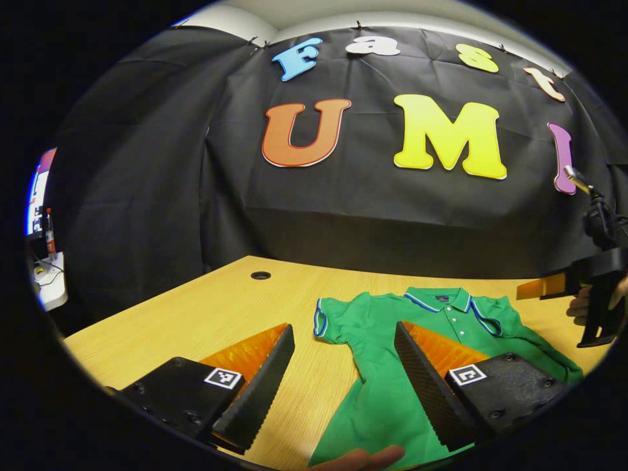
What is the range offset of the spot at pixel (258,131) behind the spot at pixel (228,303) (centimeters)? Number only. -> 27.8
Is the spot at pixel (243,347) at a shallower depth than the spot at pixel (268,188)? -> Yep
Where along the depth axis is the spot at pixel (233,118), counting from the camera (centimeters)? Number only. -> 63.0
Is the spot at pixel (288,301) more remote from the camera than the spot at pixel (356,235)? -> Nope
How far would I have to move to get from the spot at pixel (233,118) to the spot at pixel (243,347) in a straight line (centimeters)? Number only. -> 82.4
